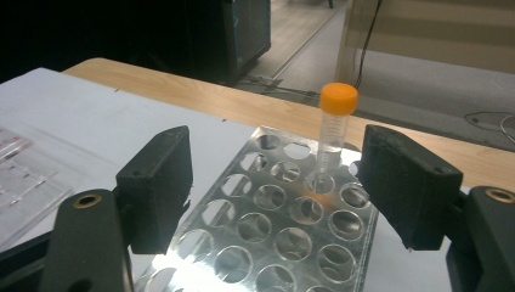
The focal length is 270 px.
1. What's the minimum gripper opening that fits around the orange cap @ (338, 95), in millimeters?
I'd say 20mm.
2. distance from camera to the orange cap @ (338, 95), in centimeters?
Estimated at 15.1cm.
